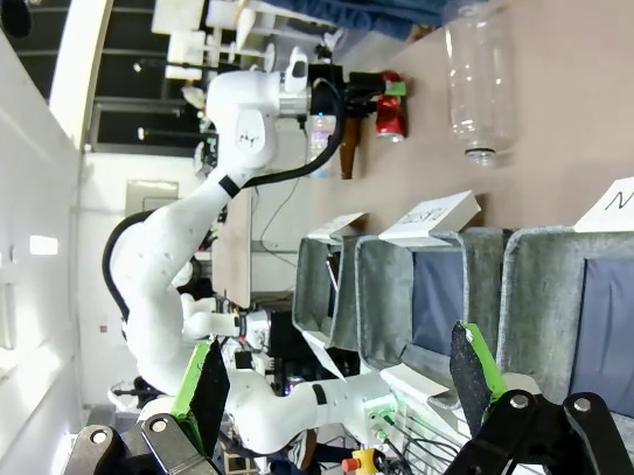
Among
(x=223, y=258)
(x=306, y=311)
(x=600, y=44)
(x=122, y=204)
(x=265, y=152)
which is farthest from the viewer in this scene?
(x=122, y=204)

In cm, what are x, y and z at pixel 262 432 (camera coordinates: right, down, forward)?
(-11.7, 41.4, 83.7)

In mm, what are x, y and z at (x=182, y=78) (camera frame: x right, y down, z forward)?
(-2015, -2387, 5885)

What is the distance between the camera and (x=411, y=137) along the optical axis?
737 mm

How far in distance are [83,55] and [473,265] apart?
21.075ft

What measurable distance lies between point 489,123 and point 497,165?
64mm

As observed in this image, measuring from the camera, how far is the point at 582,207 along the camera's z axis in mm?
410

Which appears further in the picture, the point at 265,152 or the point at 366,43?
the point at 366,43

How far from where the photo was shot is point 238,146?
0.689 m

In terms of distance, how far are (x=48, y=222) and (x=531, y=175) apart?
4.651m

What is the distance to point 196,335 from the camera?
1.888 metres

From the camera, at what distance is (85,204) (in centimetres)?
522.6

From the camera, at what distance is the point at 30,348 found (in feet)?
10.352

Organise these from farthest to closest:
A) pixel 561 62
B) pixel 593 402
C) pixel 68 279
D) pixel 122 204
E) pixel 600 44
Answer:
pixel 122 204, pixel 68 279, pixel 561 62, pixel 600 44, pixel 593 402

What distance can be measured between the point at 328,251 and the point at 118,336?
16.772 feet

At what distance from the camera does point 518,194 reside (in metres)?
0.504

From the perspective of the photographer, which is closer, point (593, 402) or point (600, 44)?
point (593, 402)

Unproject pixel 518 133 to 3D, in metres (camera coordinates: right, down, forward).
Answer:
(0.262, -0.136, 0.499)

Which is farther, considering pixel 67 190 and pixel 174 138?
pixel 174 138

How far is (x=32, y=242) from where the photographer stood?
3.403 m

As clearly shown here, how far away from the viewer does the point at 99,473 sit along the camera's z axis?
0.085 m

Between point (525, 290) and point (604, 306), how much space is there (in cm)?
9.1

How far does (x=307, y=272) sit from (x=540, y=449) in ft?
3.176
